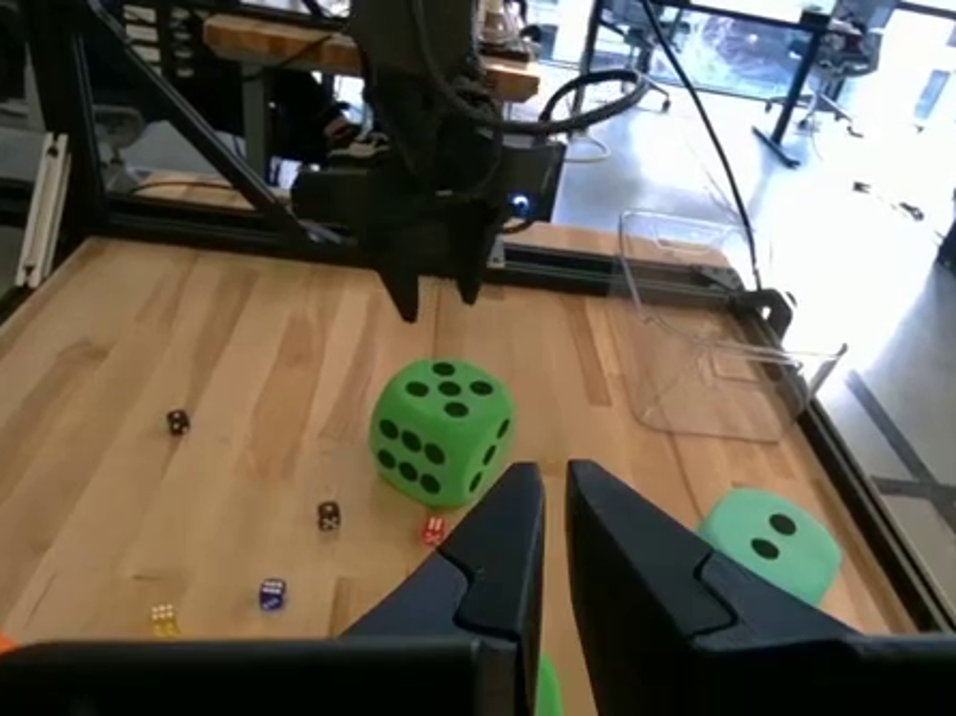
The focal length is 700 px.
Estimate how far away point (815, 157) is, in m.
4.636
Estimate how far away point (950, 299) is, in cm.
316.0
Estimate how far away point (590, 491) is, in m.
0.093
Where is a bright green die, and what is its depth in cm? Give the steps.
Position in the image: (444, 408)
Opposite edges: (409, 495), (473, 367)
Size in the image = sqrt((473 - 409)^2 + (495 - 367)^2) = 143 px
Actual size: about 10.3 cm
Distance = focal length * actual size / size in the image = 700 * 10.3 / 143 = 50.4 cm
